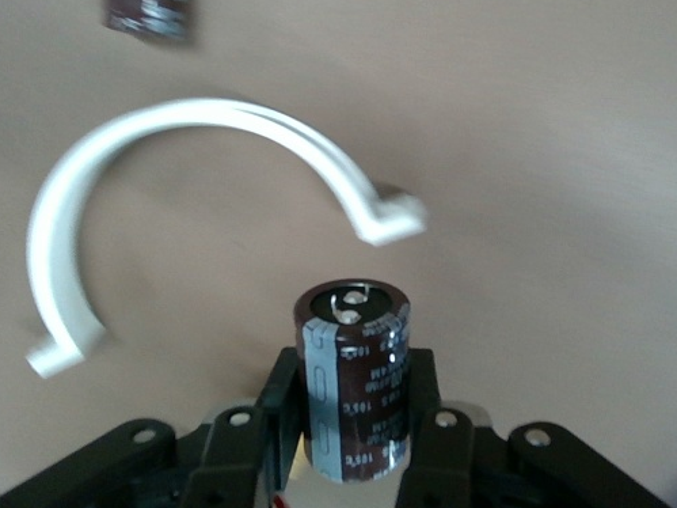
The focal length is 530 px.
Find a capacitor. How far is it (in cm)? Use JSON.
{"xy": [353, 375], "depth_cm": 12.7}
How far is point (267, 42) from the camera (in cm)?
23.2
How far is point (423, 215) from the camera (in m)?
0.261
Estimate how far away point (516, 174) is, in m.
0.257
